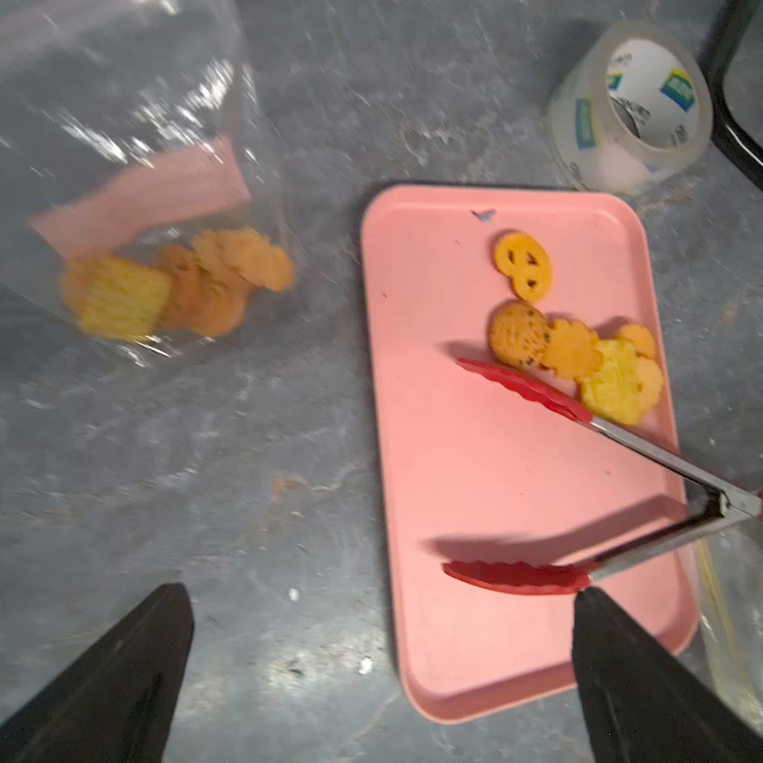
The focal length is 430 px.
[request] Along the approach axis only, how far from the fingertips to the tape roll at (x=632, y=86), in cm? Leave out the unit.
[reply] 32.7
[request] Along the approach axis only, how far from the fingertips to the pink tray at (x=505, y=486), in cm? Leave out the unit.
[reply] 15.7
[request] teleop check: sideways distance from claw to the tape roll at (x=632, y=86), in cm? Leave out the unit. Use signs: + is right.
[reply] 20.0
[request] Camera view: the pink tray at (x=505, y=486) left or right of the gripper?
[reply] right
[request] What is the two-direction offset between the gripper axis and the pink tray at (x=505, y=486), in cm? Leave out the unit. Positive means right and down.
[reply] [8.6, 10.4]
